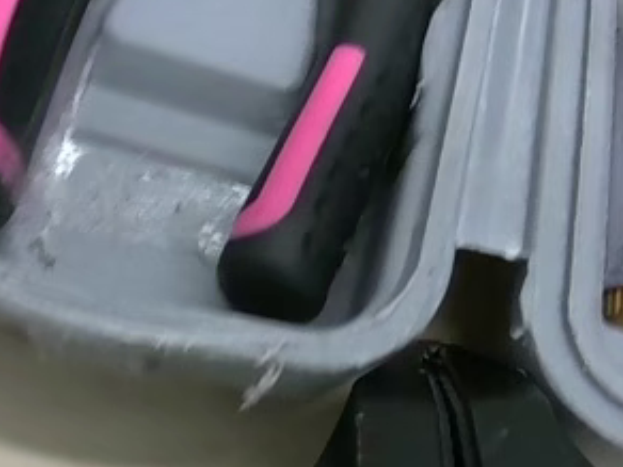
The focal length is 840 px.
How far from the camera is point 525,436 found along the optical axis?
0.223 ft

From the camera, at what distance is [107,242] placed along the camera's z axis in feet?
0.313

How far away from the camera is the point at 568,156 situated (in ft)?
0.294

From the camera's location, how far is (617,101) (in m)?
0.101

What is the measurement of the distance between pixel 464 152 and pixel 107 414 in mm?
48

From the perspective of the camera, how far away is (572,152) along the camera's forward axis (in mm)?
90

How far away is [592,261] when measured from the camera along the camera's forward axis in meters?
0.084

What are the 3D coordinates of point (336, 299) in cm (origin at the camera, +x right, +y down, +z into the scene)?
(0.3, 0.7, 8.8)

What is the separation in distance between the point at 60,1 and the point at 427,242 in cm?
4.9

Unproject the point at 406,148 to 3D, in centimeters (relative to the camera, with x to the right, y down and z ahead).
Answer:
(1.0, -0.9, 9.2)

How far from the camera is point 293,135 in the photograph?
3.53 inches

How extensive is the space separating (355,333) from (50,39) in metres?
0.048

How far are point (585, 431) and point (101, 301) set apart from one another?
0.047 meters

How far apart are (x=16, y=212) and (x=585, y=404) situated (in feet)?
0.207

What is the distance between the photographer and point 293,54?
102 mm

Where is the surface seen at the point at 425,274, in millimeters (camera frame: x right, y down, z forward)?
(11, 4, 79)

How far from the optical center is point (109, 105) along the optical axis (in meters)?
0.102

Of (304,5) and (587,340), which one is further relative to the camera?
(304,5)

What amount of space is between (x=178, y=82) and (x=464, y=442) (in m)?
0.055
